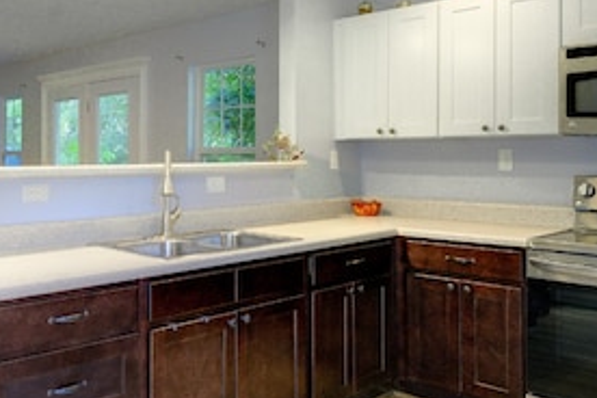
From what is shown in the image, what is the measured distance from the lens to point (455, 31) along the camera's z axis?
11.8 ft

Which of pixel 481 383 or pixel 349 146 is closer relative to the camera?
pixel 481 383

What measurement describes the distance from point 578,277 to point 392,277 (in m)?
0.85

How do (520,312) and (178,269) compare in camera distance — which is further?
(520,312)

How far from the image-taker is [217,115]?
17.7 feet

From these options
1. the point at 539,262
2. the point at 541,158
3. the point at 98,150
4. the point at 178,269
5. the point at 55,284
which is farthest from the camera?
the point at 98,150

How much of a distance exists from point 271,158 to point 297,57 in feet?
2.04

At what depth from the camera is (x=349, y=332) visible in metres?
3.19

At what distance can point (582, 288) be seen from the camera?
9.65ft

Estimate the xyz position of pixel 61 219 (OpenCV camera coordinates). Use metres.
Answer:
(-0.98, 0.09, 2.58)

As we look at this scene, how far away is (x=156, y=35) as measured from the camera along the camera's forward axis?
5.80m

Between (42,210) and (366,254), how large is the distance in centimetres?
155

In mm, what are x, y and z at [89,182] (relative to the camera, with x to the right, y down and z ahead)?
(-900, -69, 2687)

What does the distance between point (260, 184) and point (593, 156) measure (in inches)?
65.5

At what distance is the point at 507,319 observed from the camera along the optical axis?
125 inches

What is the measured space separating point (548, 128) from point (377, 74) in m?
0.97

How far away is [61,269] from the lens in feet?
6.82

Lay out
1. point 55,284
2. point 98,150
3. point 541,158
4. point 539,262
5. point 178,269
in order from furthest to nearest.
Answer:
point 98,150
point 541,158
point 539,262
point 178,269
point 55,284

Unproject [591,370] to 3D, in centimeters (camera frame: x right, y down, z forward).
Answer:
(116, 69, 295)

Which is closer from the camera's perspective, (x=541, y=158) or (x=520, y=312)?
(x=520, y=312)

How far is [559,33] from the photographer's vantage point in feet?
10.8

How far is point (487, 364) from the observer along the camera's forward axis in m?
3.24

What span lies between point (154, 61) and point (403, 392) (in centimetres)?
370
